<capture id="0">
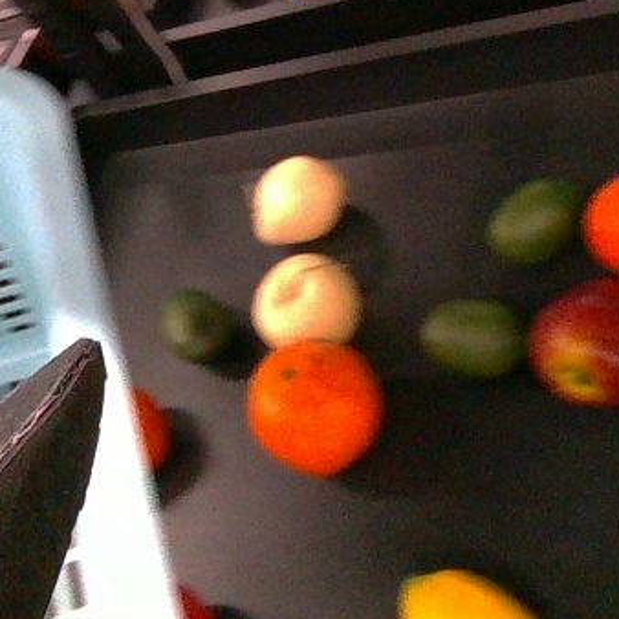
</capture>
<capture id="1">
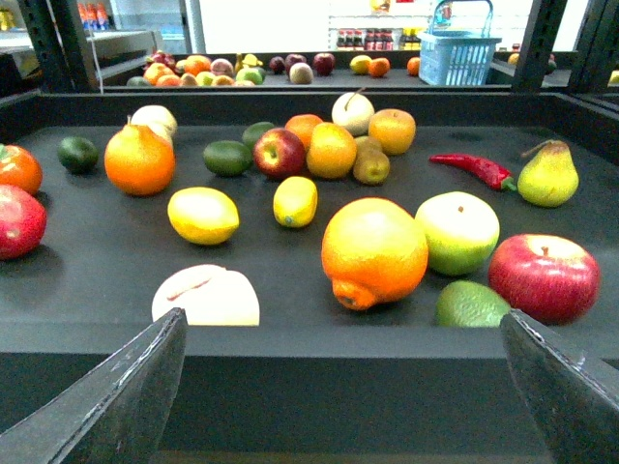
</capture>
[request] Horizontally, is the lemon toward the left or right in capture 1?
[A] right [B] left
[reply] [B]
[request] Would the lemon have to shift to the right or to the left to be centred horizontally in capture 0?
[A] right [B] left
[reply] [B]
